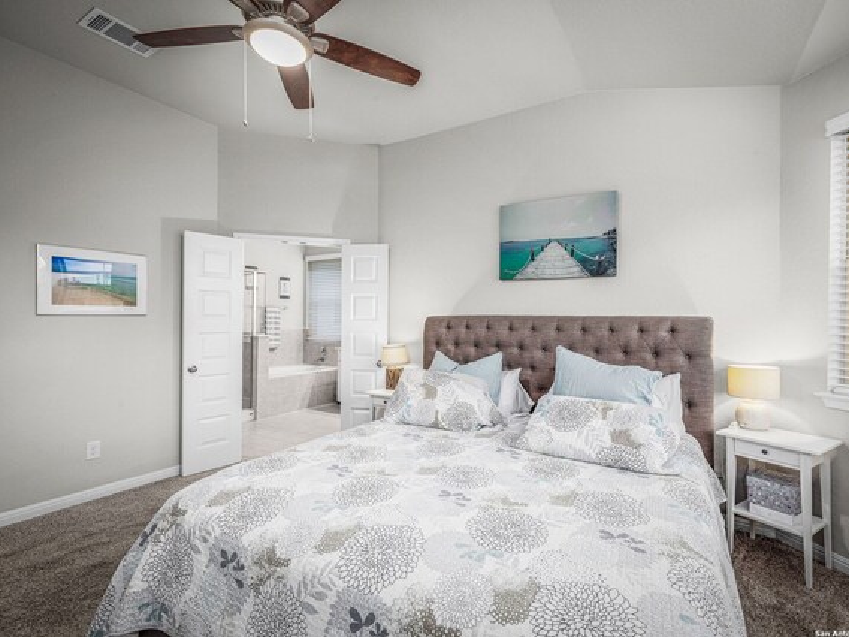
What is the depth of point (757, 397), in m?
2.504
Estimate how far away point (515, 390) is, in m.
3.051
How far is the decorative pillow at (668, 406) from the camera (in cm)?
262.3
